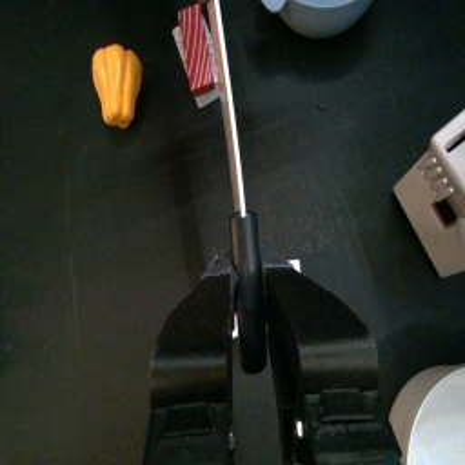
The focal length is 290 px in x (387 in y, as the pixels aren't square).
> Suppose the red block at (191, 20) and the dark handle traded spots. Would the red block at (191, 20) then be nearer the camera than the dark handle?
yes
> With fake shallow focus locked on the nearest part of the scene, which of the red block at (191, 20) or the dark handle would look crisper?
the dark handle
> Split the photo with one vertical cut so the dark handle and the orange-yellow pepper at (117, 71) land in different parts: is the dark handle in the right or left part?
right
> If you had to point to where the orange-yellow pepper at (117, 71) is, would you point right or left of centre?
left
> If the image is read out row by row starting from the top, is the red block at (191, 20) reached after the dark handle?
no
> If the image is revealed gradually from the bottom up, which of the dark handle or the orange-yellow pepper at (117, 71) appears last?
the orange-yellow pepper
